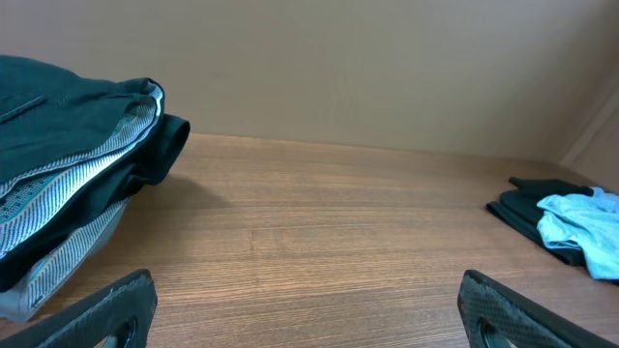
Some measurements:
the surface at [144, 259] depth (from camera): 0.309 metres
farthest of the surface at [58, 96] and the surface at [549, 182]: The surface at [549, 182]
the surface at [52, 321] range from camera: 0.063 metres
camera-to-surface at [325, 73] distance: 0.592 metres
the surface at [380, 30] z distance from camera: 0.576 metres
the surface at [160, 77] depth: 0.519 metres
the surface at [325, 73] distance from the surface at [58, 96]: 0.416 metres
